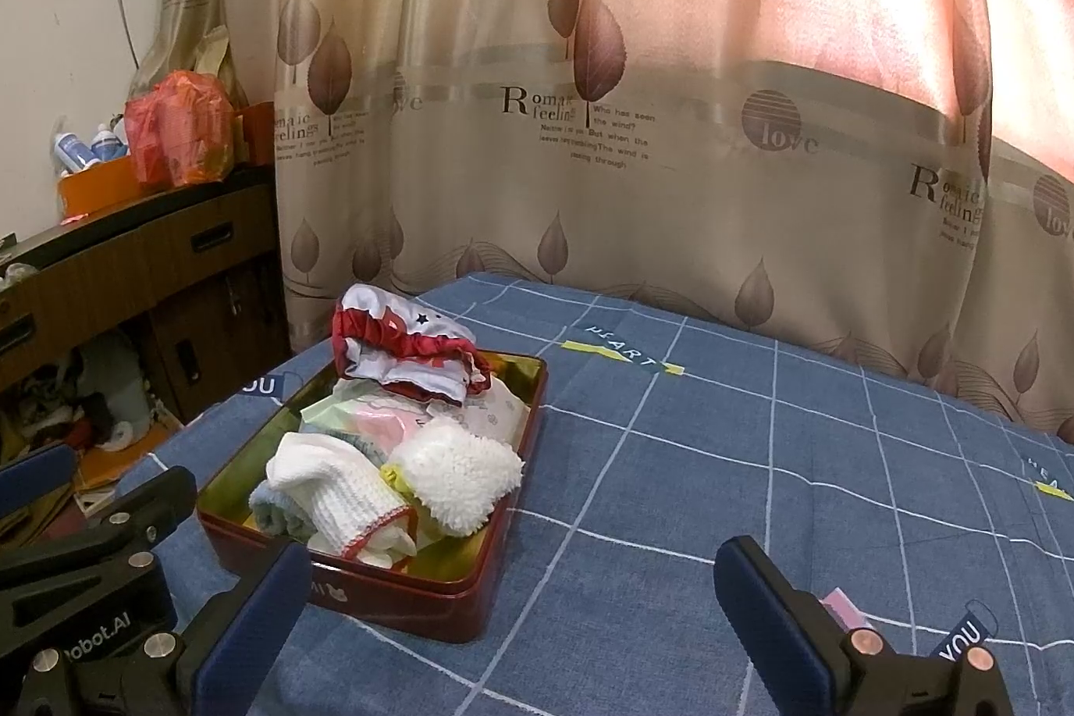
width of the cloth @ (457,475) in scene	4.8 centimeters
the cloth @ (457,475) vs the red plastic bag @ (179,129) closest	the cloth
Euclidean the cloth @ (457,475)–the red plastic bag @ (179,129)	85.0 centimeters
